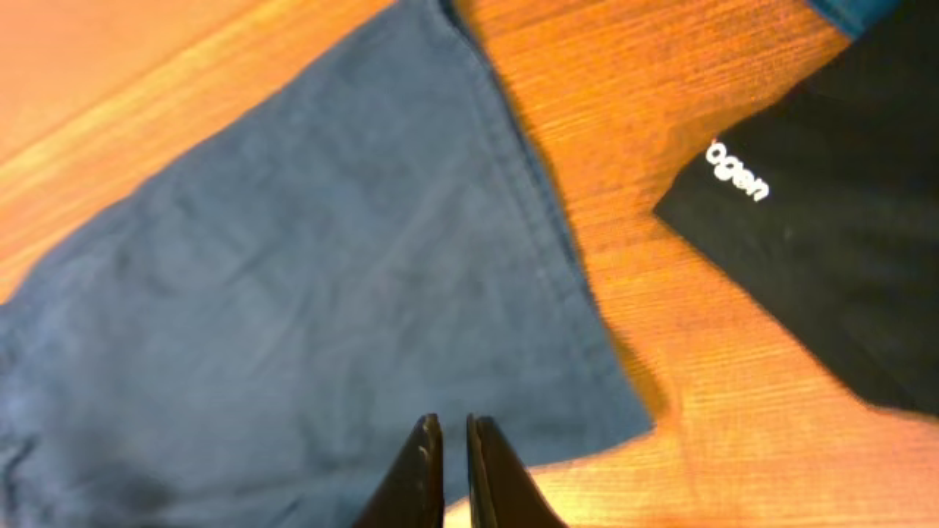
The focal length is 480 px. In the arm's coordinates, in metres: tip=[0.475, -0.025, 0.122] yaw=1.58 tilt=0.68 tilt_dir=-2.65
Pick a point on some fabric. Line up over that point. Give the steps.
Fabric: pixel (324, 291)
Spot straight below the gripper: (568, 384)
Offset right in the image: about -0.137 m
Offset up in the image: about 0.047 m
Image right, in the arm's axes = (cos(yaw), sin(yaw)) = (cos(1.58), sin(1.58)) = (-0.009, 1.000)
Image up, in the arm's axes = (-sin(yaw), cos(yaw)) = (-1.000, -0.009)
Move = offset right * image right + offset up * image up = -0.137 * (-0.009, 1.000) + 0.047 * (-1.000, -0.009) = (-0.046, -0.137) m
Target = tip + move = (0.475, -0.025) + (-0.046, -0.137) = (0.429, -0.162) m
Distance to move = sqrt((-0.046)^2 + (-0.137)^2) = 0.145 m
Lined up before the move (within 0.02 m)? 0.145 >= 0.02, so no
